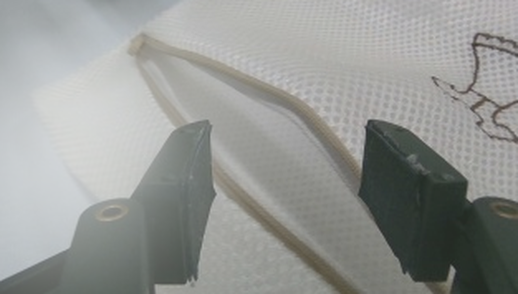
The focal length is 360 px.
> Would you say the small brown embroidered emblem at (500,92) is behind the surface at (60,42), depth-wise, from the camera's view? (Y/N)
N
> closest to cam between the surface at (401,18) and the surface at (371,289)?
The surface at (371,289) is nearer the lens.
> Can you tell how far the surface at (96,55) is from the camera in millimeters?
About 254 millimetres from the camera.
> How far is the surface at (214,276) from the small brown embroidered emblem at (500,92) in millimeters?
They're about 166 millimetres apart.
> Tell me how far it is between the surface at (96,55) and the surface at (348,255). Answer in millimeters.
About 213 millimetres, straight-line.
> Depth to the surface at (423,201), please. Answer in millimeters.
Depth: 75 millimetres.
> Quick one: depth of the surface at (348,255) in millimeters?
152 millimetres or so.
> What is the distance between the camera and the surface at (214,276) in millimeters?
The depth is 159 millimetres.
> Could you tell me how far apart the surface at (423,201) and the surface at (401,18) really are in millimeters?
Just about 170 millimetres.
